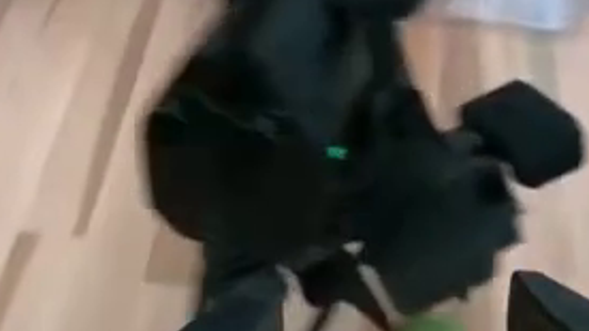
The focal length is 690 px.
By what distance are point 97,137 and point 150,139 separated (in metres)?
0.295

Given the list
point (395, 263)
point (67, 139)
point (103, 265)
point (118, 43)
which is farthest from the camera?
point (118, 43)

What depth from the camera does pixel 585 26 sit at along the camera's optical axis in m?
0.539

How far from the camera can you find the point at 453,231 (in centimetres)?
25.6

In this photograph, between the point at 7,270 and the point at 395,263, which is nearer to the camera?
the point at 395,263

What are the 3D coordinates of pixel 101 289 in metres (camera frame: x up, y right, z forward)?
(-0.076, -0.117, 0.427)

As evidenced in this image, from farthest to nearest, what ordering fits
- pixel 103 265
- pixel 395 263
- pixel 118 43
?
pixel 118 43 > pixel 103 265 > pixel 395 263

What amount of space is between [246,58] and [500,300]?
287 millimetres

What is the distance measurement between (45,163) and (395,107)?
0.293 m

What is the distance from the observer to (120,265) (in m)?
0.435

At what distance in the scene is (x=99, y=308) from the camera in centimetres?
42.0

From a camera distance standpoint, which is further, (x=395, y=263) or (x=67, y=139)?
(x=67, y=139)

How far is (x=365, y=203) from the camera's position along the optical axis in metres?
0.273

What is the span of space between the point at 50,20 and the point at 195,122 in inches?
15.84

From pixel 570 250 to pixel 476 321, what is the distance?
80 millimetres

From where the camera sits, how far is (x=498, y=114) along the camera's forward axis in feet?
1.074

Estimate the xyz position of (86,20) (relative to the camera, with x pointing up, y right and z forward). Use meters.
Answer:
(0.113, -0.162, 0.557)

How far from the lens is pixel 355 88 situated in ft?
0.746

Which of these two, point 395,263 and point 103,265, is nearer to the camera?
point 395,263

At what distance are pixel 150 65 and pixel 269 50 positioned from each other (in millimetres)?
353

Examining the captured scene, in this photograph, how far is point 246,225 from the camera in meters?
0.221

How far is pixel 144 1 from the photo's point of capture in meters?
0.567

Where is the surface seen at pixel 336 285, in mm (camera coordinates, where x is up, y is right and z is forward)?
(-54, 19, 315)
